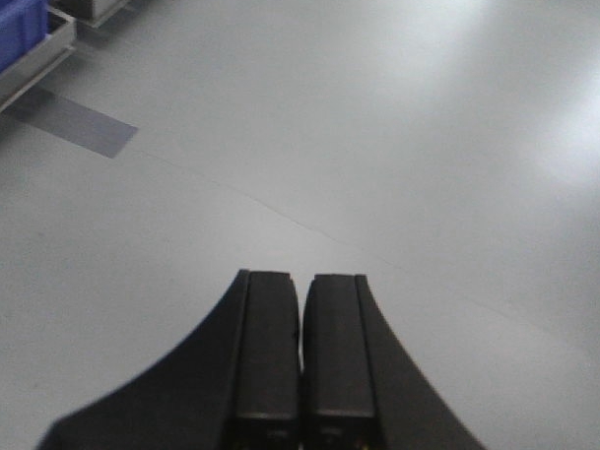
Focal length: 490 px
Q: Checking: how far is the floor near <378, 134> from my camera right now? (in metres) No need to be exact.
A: From the lens, the floor near <378, 134> is about 1.53 meters away.
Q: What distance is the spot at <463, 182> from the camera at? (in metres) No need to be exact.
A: The photo places the spot at <463, 182> at a depth of 1.47 meters.
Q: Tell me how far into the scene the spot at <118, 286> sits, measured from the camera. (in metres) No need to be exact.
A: Along the camera's viewing axis, the spot at <118, 286> is 1.08 meters out.
